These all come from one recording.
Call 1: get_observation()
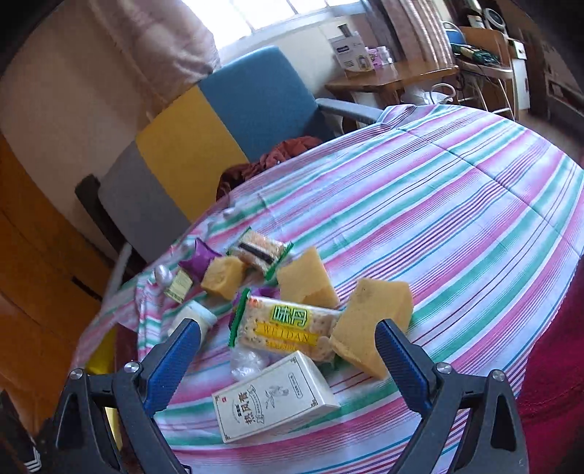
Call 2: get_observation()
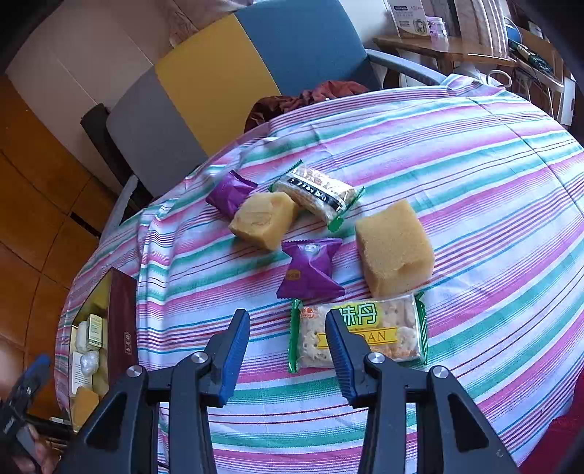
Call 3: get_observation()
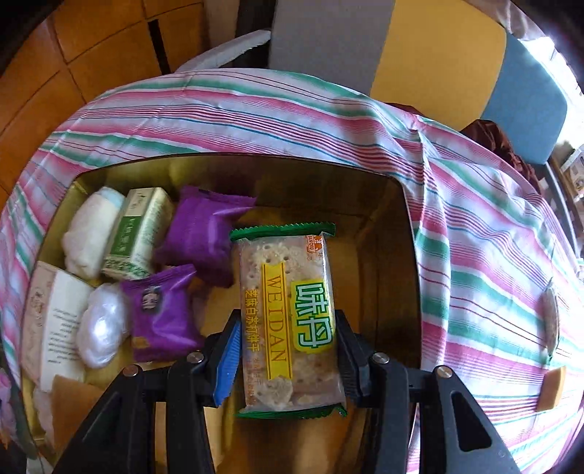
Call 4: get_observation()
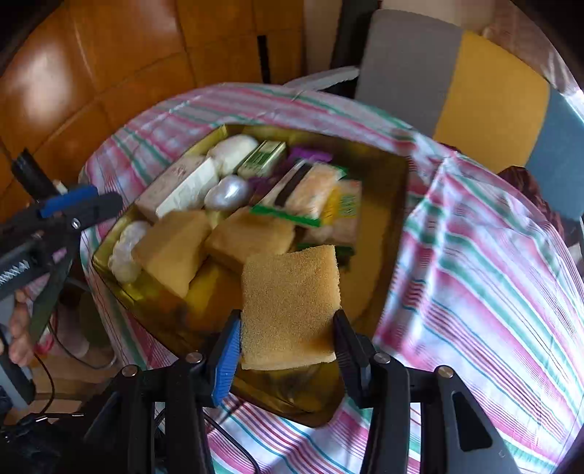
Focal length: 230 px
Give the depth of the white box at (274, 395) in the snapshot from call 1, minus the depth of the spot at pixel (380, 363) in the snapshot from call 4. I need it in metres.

0.078 meters

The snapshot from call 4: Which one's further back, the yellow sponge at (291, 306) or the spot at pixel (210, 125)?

the spot at pixel (210, 125)

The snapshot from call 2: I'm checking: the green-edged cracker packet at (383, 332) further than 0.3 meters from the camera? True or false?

false

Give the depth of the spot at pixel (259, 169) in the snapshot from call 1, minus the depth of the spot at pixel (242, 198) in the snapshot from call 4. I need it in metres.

0.371 meters

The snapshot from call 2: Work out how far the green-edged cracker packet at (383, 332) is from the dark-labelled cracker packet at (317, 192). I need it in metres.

roughly 0.154 meters

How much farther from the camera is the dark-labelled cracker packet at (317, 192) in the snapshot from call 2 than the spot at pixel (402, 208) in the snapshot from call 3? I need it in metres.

0.118 meters

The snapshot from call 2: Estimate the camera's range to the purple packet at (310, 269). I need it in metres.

roughly 0.178 meters

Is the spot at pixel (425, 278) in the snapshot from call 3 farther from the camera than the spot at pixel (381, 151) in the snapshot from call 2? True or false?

false

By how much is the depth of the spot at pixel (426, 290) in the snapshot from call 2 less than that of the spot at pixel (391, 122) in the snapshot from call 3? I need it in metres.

0.050 meters

